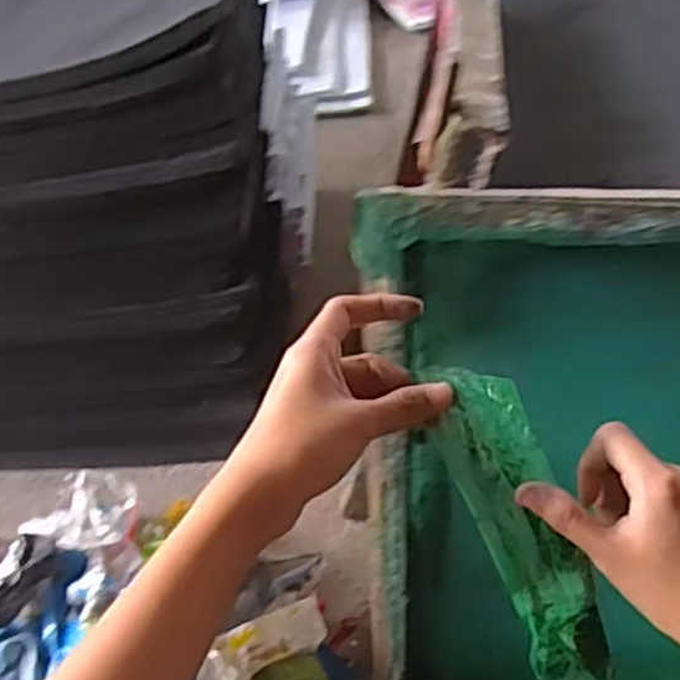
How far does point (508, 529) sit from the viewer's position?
388mm

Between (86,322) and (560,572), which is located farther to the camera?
(86,322)

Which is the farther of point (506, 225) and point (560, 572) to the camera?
point (506, 225)

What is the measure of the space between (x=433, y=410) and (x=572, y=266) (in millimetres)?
263

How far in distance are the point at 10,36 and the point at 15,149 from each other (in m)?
0.127

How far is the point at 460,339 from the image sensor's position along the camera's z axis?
621 mm

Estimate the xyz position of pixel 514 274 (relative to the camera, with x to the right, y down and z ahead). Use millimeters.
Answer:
(129, -45, 611)

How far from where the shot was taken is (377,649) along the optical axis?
65.5cm

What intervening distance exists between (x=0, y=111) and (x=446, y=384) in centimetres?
47.4

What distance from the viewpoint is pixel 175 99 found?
0.714 metres

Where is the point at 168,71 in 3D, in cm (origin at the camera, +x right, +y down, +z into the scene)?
(-13.2, -20.4, 70.3)

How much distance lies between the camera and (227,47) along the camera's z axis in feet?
2.356

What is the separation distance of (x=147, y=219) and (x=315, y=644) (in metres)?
0.406

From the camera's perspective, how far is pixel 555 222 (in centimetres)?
55.8

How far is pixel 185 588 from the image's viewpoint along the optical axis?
0.297m

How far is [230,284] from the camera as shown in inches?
32.23

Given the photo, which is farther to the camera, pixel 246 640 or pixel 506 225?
pixel 246 640

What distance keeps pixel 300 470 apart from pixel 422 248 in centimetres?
29.2

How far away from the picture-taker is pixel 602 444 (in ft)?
1.297

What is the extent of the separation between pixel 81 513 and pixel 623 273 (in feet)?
1.629

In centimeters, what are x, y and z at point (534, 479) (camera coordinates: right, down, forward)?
(9.4, 6.7, 38.3)

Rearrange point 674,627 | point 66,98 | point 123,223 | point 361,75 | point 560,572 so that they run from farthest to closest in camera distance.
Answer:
point 361,75
point 123,223
point 66,98
point 560,572
point 674,627

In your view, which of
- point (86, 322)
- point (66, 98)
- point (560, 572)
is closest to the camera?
point (560, 572)
